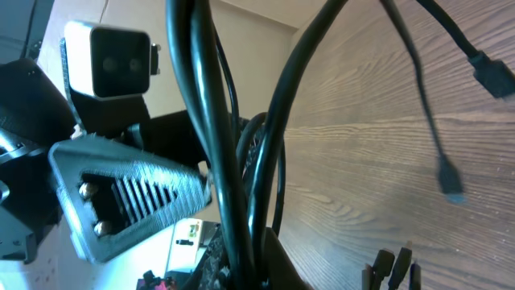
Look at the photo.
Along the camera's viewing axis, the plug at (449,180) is 31.7 cm out.
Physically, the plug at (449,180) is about 6.0 cm in length.
